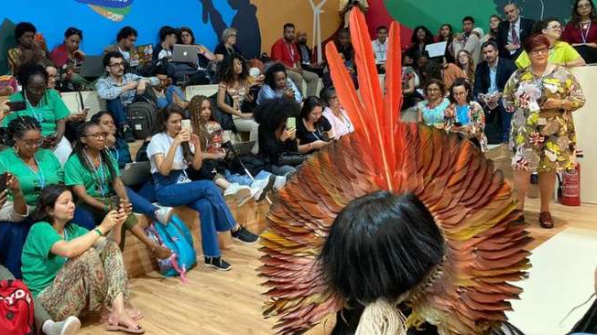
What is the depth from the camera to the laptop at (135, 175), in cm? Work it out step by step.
Edges: (120, 174), (151, 174)
True size across the view ≈ 21.7 cm
Size in pixels = 151 - 120 = 31 px
Focal length ≈ 580 px
Depth = focal length × true size / size in pixels = 580 × 21.7 / 31 = 406.0 cm
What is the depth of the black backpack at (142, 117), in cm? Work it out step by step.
Edges: (142, 100), (142, 139)
True size across the view ≈ 34.8 cm
Size in pixels = 139 - 100 = 39 px
Depth = focal length × true size / size in pixels = 580 × 34.8 / 39 = 517.5 cm
